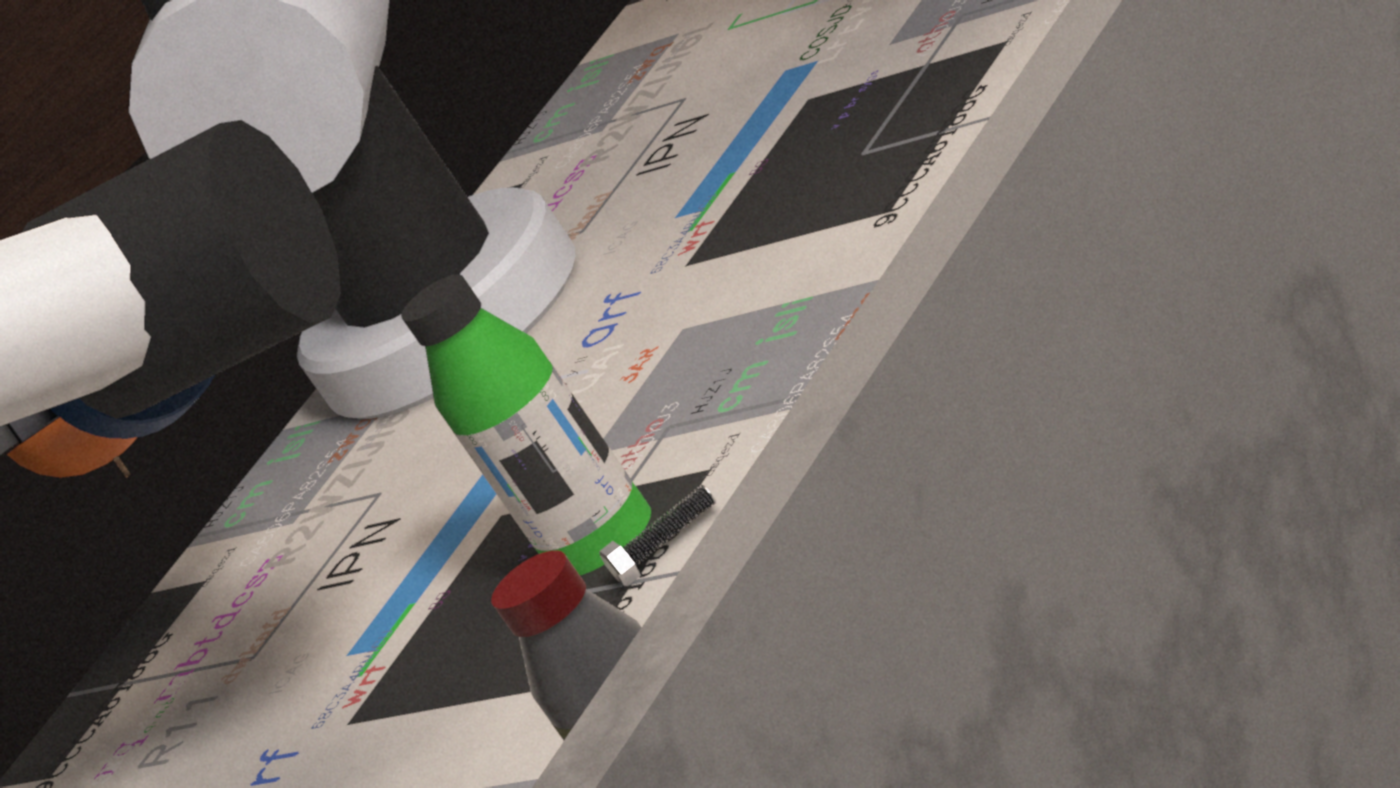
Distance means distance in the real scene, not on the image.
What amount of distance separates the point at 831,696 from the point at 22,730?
3082 millimetres

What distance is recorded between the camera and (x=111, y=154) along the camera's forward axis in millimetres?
5211

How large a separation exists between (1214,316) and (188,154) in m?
0.614

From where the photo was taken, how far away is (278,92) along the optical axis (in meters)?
1.882

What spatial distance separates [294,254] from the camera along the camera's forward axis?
1.556 metres

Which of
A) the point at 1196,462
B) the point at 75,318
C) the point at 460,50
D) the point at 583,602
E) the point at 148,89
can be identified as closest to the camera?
the point at 1196,462

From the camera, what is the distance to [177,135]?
1894 millimetres

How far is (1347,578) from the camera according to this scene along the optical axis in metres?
1.036

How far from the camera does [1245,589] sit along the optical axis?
1.002 meters

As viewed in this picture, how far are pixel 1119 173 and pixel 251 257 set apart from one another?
23.35 inches

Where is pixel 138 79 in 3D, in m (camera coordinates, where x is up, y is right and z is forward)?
(0.143, -0.255, 1.882)

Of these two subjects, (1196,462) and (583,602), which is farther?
(583,602)

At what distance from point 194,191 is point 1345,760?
630 millimetres

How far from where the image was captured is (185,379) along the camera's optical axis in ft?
5.122

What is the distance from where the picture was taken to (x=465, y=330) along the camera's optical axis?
5.427 feet

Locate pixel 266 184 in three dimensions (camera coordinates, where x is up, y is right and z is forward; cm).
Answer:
(7.9, -16.3, 156.0)

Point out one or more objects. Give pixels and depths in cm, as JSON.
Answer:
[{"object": "bolt", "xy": [654, 536], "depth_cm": 165.8}]

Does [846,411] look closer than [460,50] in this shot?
Yes
